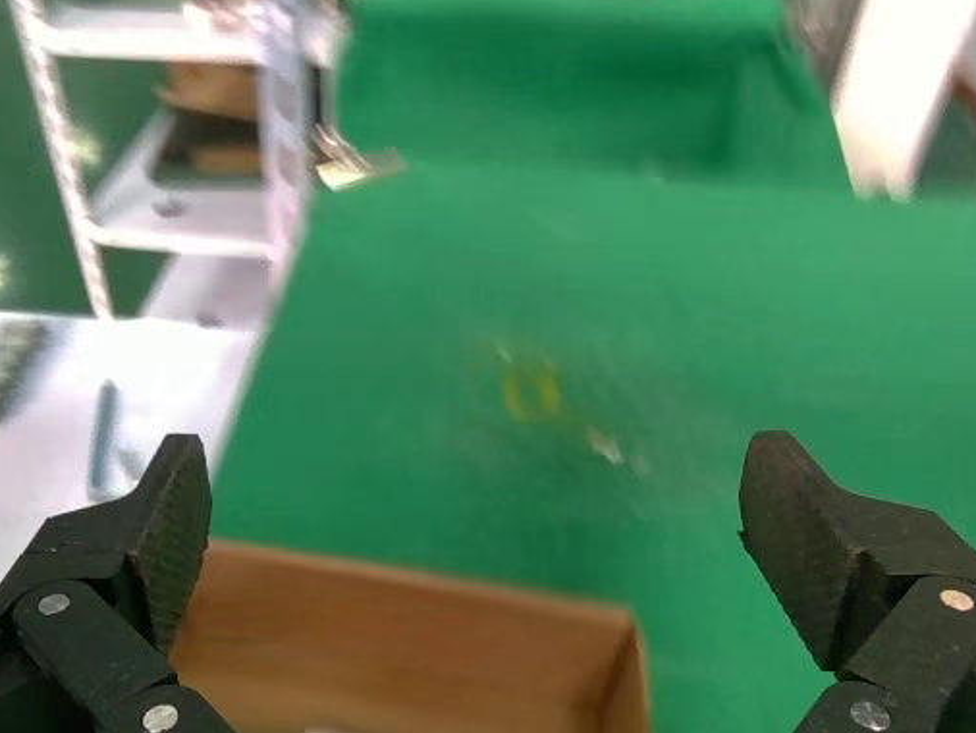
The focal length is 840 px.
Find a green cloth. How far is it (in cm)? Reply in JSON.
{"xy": [512, 66], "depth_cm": 110.2}
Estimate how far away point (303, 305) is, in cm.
51.4
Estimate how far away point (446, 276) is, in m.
0.540
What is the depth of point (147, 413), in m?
0.615
